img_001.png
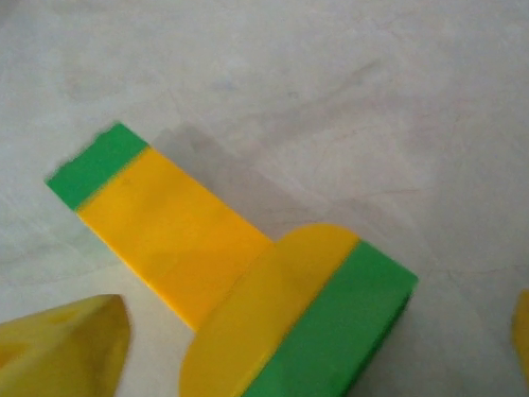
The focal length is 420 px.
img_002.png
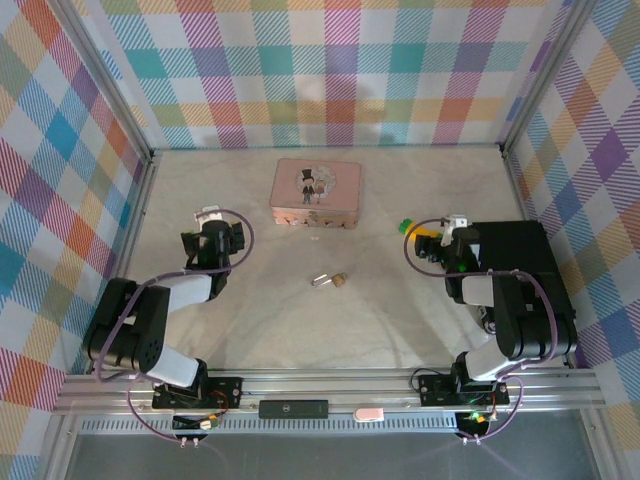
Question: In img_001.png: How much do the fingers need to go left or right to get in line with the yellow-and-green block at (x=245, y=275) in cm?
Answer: 2.1 centimetres to the left

